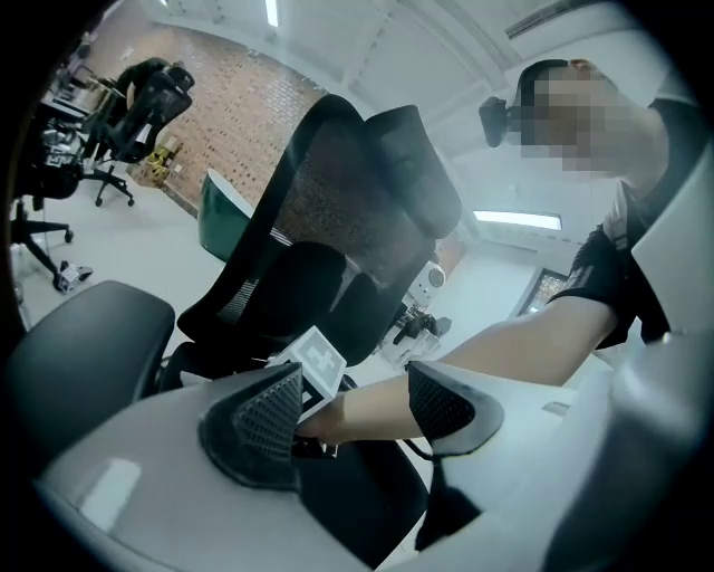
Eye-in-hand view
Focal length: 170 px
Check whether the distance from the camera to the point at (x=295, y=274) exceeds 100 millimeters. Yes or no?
Yes
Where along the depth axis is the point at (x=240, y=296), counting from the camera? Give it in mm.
Estimated at 261 millimeters.
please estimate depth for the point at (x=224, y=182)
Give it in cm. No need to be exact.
About 149 centimeters.
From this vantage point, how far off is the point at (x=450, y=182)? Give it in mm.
Looks like 409 millimeters.
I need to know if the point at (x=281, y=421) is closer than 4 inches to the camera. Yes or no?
Yes
